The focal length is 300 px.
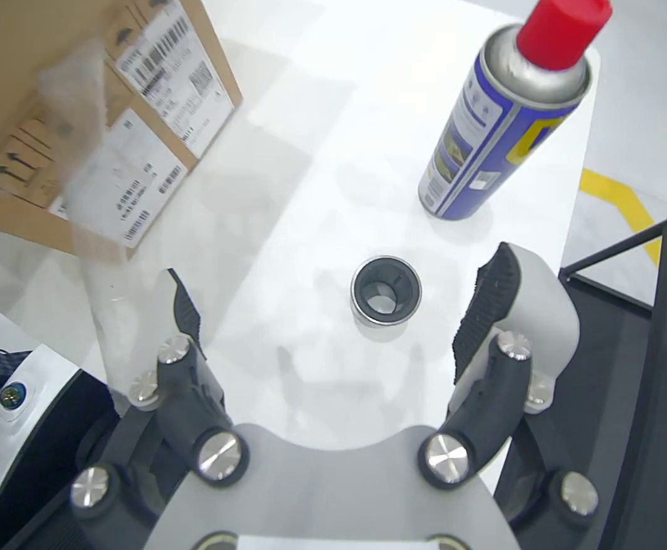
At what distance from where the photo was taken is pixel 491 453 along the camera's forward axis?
65 millimetres

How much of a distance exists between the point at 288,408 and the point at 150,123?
27.1 centimetres

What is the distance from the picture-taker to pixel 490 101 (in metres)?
0.149

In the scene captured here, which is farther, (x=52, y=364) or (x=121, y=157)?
(x=52, y=364)

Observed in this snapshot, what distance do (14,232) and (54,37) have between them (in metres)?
0.123

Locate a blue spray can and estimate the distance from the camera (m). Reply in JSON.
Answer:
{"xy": [506, 120], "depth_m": 0.152}

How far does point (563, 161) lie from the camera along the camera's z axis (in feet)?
0.956

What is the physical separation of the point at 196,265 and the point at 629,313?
1.039m

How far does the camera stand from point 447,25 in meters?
0.346

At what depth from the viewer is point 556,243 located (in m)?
0.276

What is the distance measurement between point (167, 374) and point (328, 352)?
0.674 ft

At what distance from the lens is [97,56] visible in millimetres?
173

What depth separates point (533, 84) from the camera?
5.28 inches

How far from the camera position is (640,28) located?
1120 millimetres

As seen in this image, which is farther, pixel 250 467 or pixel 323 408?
pixel 323 408

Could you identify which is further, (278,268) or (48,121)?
(278,268)

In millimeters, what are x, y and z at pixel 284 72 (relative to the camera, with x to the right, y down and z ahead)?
(-62, -245, 340)

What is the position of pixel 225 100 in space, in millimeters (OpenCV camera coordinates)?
(-118, -189, 309)
